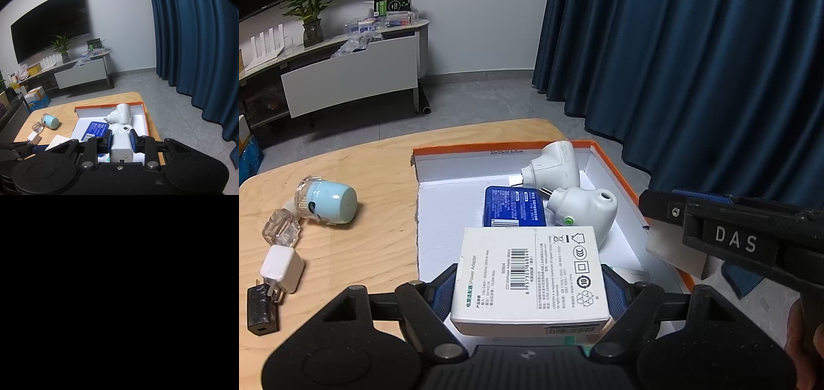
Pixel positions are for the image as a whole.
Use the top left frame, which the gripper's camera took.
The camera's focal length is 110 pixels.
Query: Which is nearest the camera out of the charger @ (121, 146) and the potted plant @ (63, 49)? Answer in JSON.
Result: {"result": "charger"}
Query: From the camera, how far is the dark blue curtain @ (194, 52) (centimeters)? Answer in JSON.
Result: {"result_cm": 77.4}
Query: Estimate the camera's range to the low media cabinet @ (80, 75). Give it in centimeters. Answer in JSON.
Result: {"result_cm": 115.9}
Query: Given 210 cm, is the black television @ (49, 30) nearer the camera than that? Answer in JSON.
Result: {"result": true}
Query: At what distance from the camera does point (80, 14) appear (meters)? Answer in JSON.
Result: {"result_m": 1.048}
